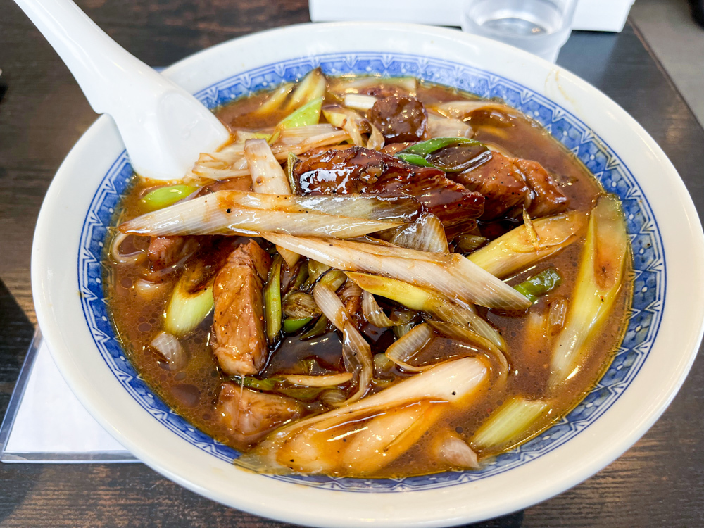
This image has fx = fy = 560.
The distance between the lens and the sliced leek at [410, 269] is 161 mm.
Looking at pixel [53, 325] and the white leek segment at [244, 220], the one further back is the white leek segment at [244, 220].
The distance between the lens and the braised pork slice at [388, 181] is 169 mm.
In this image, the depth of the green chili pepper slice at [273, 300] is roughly 170 mm.
